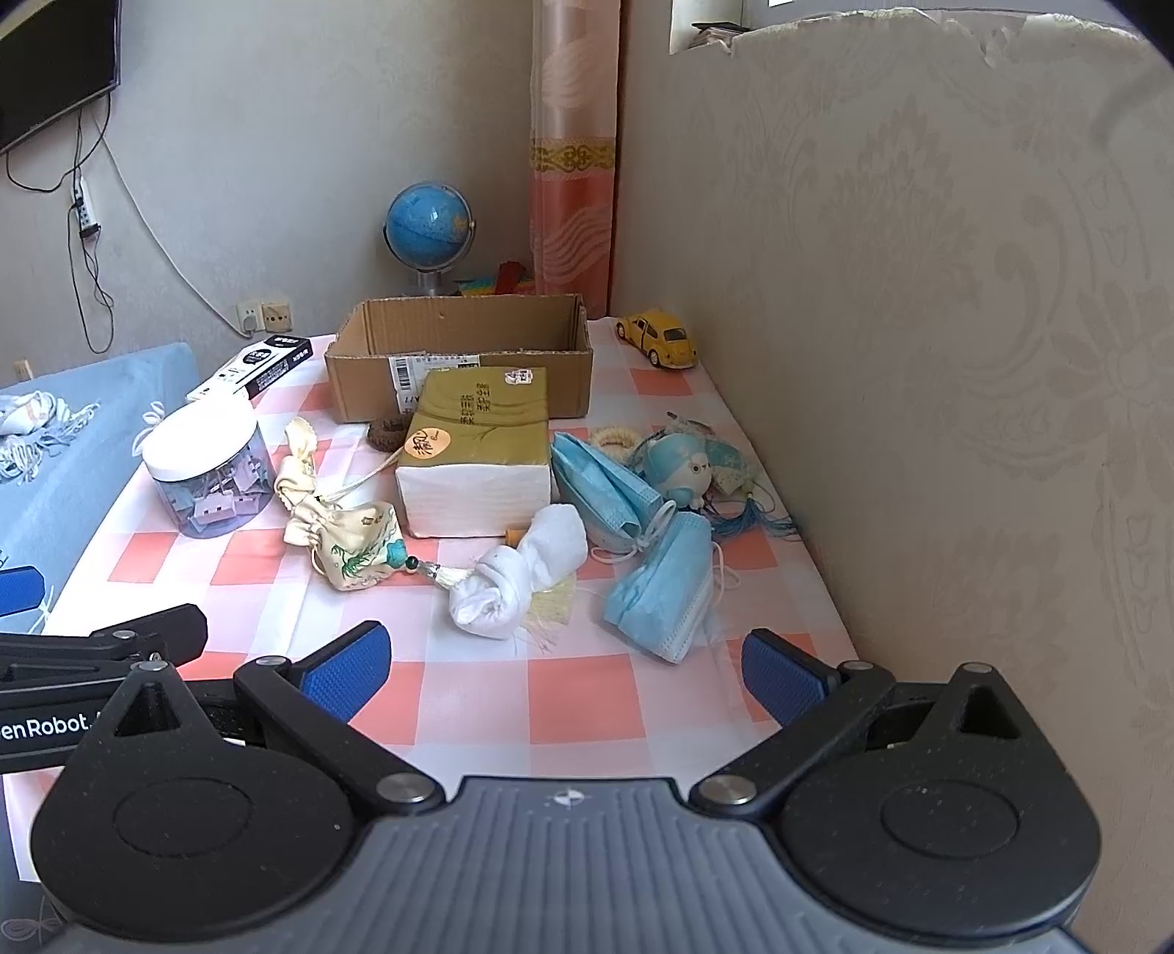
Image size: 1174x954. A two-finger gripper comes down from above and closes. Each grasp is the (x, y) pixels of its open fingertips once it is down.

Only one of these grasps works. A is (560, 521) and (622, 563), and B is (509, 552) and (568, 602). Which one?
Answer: B

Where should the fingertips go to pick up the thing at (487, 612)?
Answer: [[421, 597], [566, 630]]

